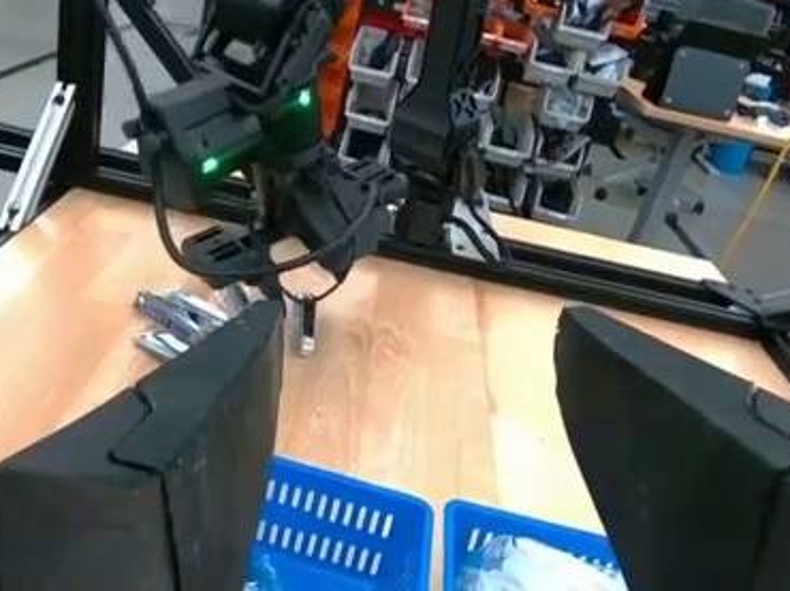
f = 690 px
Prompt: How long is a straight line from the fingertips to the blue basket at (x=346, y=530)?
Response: ~11.3 inches

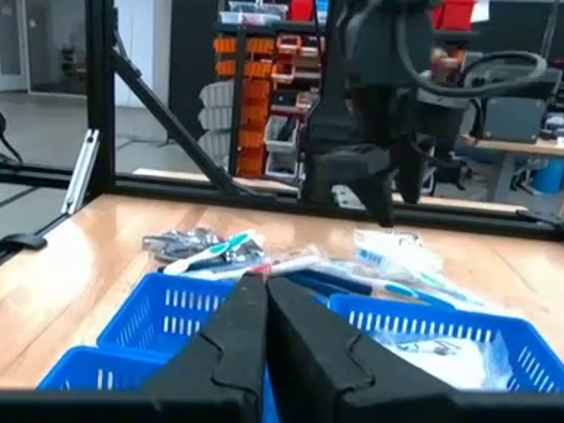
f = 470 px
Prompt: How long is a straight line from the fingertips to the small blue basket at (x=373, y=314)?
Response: ~11.7 inches

